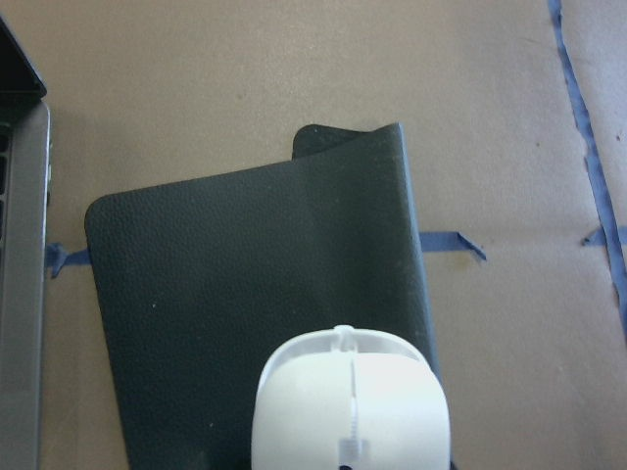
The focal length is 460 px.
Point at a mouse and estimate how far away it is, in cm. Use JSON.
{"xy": [370, 372], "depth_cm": 14.1}
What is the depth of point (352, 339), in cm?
15.1
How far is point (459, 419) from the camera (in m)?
0.202
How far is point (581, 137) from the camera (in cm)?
25.9
